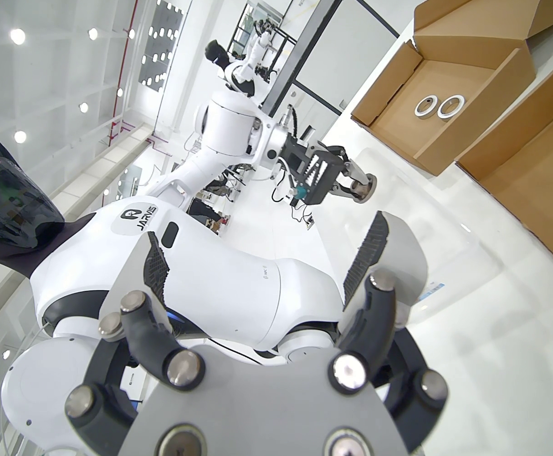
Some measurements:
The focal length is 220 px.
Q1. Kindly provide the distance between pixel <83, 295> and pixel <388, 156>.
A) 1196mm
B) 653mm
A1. B)

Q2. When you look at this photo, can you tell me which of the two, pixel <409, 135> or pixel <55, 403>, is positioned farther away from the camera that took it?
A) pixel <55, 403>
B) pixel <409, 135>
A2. B)

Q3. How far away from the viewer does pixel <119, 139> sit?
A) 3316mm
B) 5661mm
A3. B)

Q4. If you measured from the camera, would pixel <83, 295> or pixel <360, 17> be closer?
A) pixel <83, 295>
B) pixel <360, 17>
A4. A)

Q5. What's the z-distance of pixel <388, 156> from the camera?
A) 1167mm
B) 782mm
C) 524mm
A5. C)

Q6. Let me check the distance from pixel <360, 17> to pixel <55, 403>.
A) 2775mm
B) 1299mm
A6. B)

